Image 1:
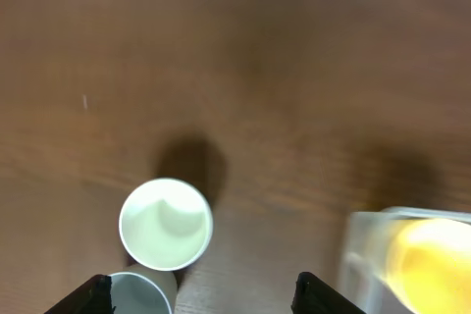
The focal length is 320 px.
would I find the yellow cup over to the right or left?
right

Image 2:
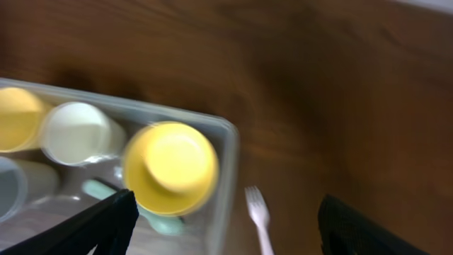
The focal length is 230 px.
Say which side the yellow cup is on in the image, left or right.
left

